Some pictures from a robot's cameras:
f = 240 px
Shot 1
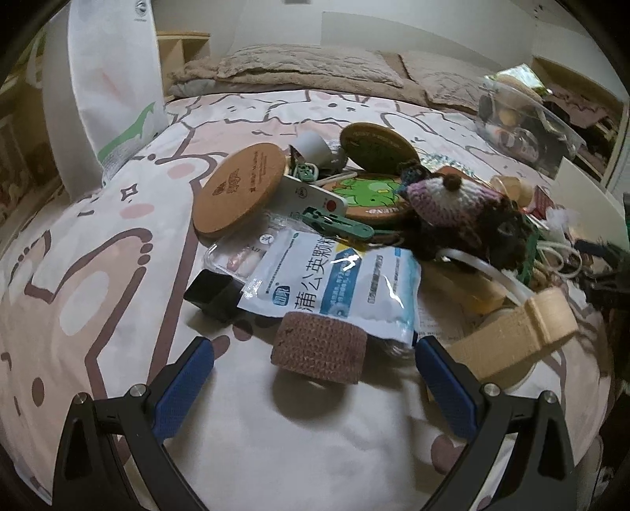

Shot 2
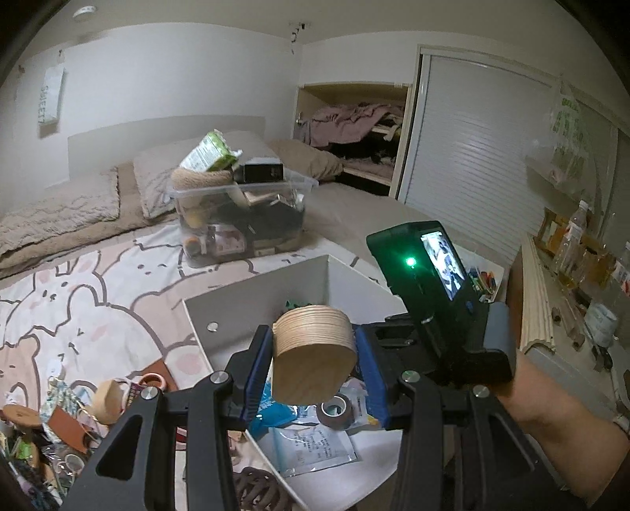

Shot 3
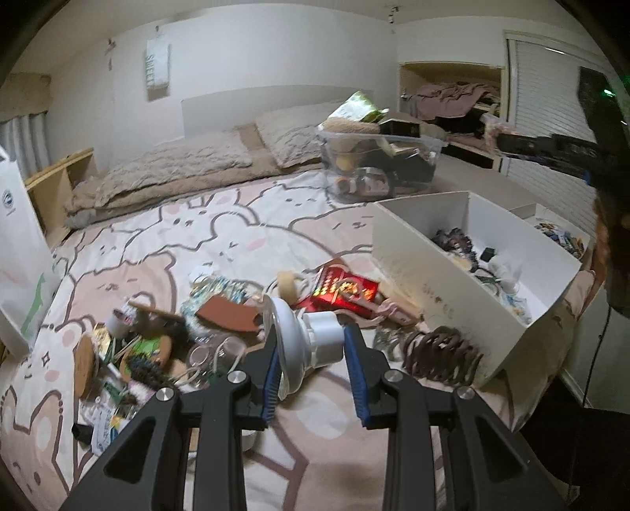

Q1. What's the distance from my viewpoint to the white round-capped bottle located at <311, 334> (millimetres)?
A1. 114

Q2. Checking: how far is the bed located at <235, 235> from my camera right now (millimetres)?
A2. 541

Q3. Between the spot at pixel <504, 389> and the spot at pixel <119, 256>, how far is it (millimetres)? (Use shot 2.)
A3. 807

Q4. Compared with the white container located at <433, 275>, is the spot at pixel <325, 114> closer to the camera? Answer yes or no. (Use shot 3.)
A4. no

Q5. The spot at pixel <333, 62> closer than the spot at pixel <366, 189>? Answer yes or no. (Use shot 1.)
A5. no

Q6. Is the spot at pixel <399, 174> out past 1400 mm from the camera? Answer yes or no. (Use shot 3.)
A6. no

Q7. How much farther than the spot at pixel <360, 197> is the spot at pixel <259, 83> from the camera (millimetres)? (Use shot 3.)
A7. 332

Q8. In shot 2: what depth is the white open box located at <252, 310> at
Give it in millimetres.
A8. 384

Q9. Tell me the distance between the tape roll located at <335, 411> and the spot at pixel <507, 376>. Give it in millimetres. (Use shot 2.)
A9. 230

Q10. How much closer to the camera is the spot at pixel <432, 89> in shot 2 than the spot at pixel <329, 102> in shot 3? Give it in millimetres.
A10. 424

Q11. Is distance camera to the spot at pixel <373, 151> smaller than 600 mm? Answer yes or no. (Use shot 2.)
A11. no

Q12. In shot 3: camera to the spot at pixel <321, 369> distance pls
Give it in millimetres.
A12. 274

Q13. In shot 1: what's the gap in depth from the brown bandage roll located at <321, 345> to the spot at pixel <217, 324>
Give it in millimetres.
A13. 41

